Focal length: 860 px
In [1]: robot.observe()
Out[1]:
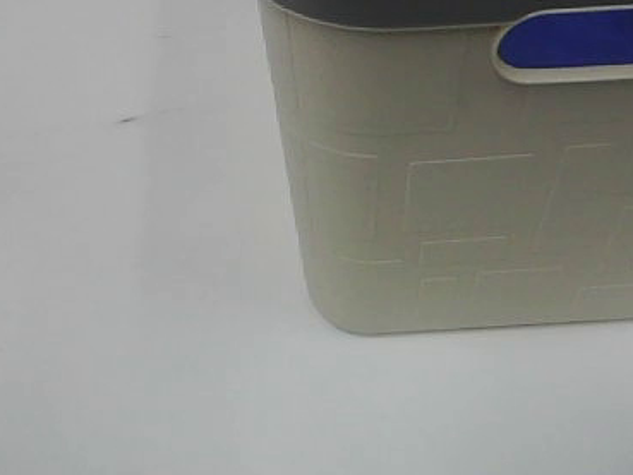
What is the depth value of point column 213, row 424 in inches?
About 15.7in.

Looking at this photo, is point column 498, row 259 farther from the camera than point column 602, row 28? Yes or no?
No.

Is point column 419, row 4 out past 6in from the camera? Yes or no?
Yes.

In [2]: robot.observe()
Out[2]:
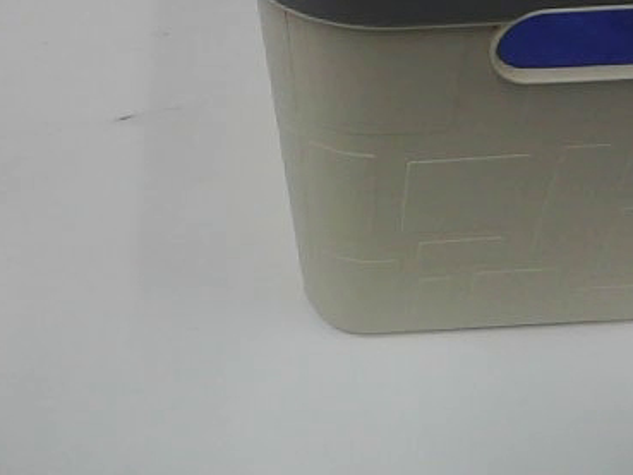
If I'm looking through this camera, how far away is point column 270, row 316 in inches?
Maybe 17.3in.

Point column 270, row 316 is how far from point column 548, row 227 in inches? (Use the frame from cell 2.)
6.0in or so.

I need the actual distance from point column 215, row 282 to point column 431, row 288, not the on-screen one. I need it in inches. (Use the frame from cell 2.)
Close to 4.9in.

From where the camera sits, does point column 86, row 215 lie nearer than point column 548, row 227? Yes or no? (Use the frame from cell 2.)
No.

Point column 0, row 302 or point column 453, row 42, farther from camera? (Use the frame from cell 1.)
Point column 0, row 302 is further away.

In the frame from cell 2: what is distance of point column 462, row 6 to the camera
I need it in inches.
It's about 10.3in away.

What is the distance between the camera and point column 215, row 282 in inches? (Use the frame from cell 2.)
The depth is 17.9in.

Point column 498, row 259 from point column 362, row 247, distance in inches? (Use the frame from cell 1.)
It comes to 2.4in.

